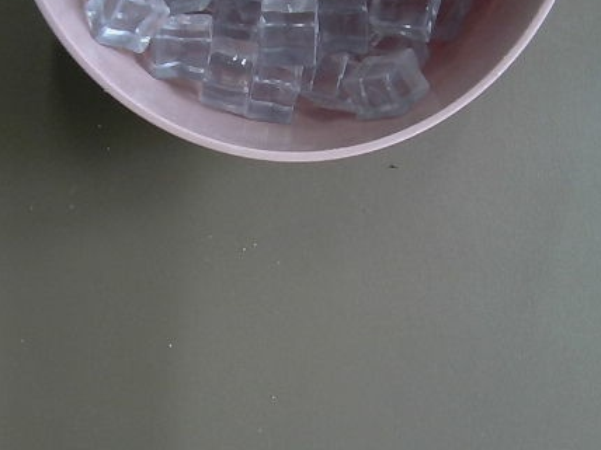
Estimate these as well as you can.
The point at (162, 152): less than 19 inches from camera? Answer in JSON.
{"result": true}

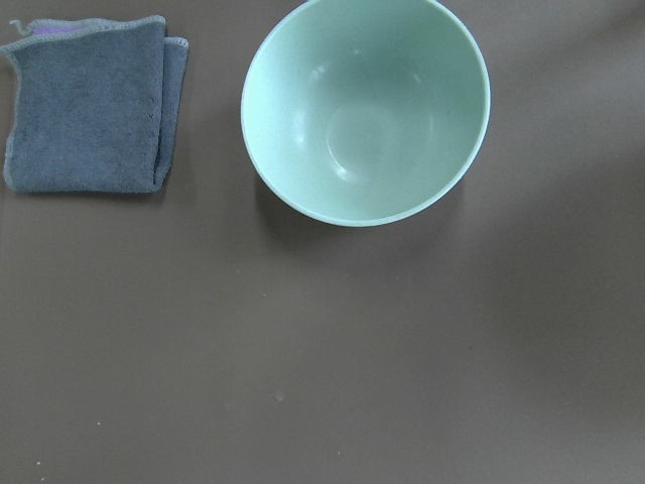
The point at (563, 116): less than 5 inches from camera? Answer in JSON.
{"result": false}

